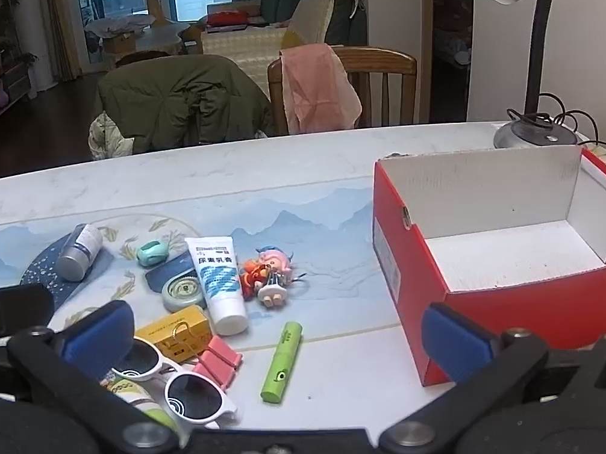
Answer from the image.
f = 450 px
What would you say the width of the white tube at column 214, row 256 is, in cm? 3.7 cm
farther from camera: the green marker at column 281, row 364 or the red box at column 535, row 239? the red box
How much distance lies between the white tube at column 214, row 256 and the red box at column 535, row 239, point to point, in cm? 38.1 cm
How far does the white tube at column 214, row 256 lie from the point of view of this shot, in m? 0.456 m
